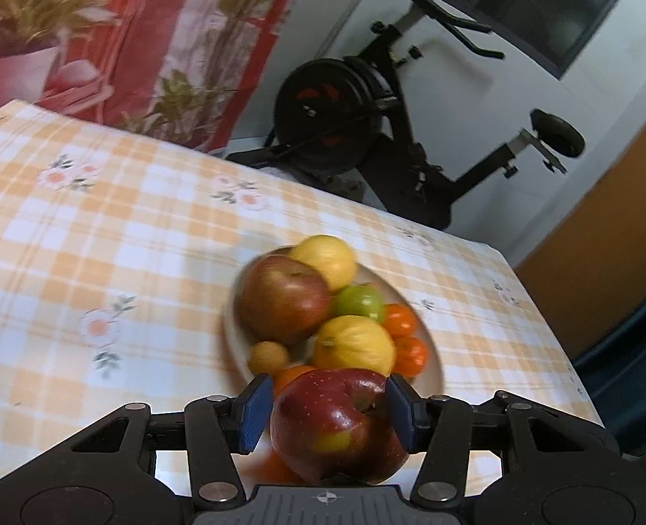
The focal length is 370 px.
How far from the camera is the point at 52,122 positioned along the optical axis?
34.1 cm

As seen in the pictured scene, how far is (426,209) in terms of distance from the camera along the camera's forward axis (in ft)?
4.289

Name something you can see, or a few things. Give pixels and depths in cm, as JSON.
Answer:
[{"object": "bench", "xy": [61, 266], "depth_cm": 23.0}, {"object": "red apple", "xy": [337, 425], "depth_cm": 13.4}, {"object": "plate", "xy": [429, 355], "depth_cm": 32.7}]

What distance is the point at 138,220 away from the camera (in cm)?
30.3

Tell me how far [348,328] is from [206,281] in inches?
4.96

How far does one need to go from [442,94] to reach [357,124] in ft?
1.351

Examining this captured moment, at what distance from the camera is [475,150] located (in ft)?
4.488

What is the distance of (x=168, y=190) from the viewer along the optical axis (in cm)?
35.2

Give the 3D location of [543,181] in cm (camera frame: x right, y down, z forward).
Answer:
(86.4, -33.9, 126.3)

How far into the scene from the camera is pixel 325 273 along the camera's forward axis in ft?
0.976

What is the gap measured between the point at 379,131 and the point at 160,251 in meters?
1.159

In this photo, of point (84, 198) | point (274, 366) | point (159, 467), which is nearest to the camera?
point (159, 467)

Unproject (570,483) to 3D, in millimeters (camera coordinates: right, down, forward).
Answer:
(47, 41, 49)

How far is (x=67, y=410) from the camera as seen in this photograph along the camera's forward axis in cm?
16.7

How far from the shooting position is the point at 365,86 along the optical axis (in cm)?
122.3

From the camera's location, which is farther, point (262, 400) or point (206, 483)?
point (262, 400)

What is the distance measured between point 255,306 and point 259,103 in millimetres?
1448

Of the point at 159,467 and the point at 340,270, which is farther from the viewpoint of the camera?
the point at 340,270
